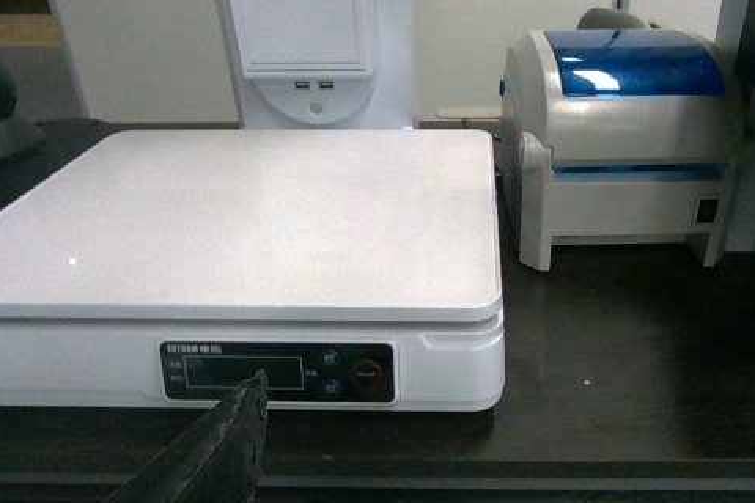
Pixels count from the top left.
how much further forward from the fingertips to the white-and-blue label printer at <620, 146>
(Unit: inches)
Still 15.4 inches.
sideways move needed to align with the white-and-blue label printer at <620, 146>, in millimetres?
Best guess: 109 millimetres right.
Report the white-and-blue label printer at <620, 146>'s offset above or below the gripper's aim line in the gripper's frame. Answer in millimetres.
It's 106 millimetres down.
